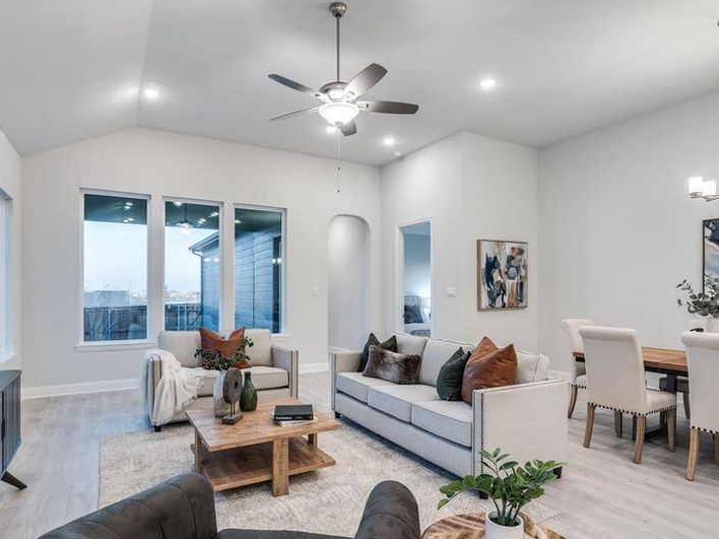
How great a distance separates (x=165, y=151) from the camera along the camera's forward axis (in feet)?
19.6

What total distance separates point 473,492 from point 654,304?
3.72m

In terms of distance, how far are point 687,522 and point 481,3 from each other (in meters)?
3.55

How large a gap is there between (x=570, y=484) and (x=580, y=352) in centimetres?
175

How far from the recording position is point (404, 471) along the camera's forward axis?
3164mm

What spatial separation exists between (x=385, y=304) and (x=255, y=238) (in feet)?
7.92

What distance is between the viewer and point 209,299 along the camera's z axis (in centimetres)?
634

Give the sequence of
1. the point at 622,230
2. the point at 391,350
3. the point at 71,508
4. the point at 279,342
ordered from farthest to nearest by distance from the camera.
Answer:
1. the point at 279,342
2. the point at 622,230
3. the point at 391,350
4. the point at 71,508

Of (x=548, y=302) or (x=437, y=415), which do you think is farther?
(x=548, y=302)

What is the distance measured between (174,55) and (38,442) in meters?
3.54

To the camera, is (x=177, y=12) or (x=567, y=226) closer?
(x=177, y=12)

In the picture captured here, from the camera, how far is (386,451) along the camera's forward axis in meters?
3.56

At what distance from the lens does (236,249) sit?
6.53 m

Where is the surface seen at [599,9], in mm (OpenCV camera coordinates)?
(1762, -1911, 3401)

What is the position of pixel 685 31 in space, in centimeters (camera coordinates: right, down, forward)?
(260, -190, 371)

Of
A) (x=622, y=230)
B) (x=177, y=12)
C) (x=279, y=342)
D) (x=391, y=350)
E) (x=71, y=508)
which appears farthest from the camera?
(x=279, y=342)

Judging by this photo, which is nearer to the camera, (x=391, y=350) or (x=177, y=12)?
(x=177, y=12)

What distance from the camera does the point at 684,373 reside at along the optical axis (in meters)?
3.51

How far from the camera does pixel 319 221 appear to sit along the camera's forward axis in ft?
23.4

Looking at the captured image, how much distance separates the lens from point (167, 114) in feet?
17.6

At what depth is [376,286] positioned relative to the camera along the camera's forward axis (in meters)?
7.60

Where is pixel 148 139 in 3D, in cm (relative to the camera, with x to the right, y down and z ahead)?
(-279, -171, 587)

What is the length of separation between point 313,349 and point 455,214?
2997mm
